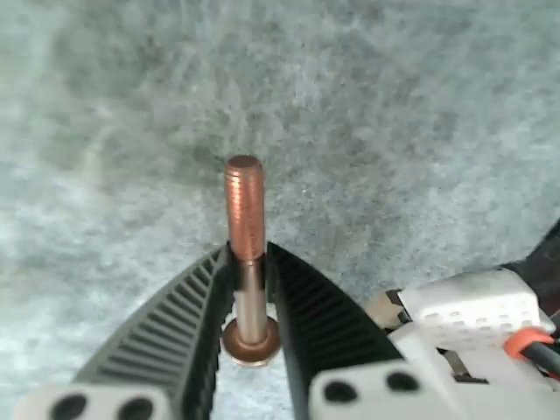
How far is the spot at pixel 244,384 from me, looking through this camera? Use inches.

9.0in.

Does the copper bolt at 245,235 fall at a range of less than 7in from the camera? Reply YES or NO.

YES.

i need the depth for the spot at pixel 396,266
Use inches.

6.9in.

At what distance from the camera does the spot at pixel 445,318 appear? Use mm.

184mm.

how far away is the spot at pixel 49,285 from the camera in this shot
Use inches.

6.0in.

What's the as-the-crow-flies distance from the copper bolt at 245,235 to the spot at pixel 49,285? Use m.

0.087m.

